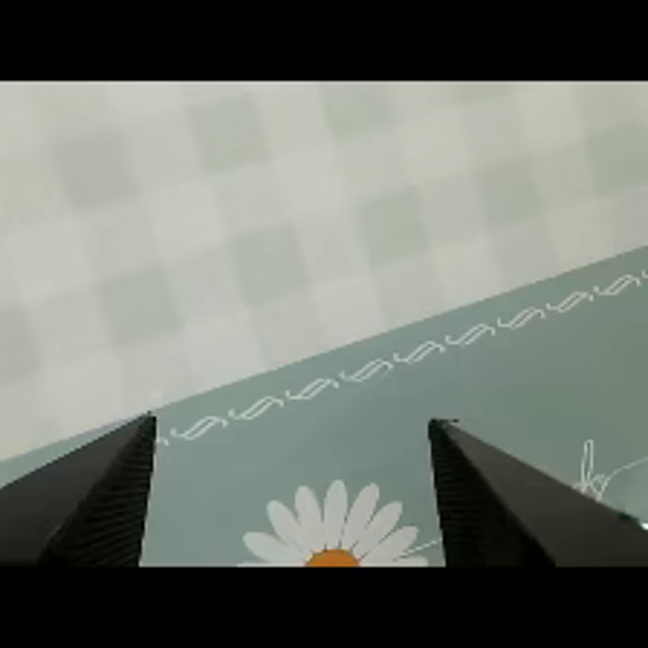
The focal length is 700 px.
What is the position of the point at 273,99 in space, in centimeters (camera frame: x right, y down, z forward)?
(-1.6, -13.5, 39.9)

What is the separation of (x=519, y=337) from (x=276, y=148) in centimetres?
18.8

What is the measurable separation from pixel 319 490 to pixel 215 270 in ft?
0.469

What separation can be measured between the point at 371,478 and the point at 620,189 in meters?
0.242

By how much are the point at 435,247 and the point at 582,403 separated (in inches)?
5.52

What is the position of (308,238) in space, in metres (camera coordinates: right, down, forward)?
(0.004, -0.056, 0.406)

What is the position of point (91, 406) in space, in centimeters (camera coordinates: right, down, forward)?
(-11.7, 3.9, 38.5)

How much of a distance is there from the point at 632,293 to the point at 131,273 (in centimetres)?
31.4

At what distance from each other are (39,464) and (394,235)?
24.1cm

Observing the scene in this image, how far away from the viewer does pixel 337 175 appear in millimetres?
407

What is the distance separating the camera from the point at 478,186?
424mm

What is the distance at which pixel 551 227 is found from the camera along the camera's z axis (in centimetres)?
43.4

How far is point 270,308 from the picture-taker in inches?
15.85

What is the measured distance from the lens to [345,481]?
415 mm

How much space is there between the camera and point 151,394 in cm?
39.1

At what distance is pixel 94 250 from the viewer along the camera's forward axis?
0.383m

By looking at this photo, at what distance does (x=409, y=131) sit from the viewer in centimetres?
41.5

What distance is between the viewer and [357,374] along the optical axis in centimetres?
41.4
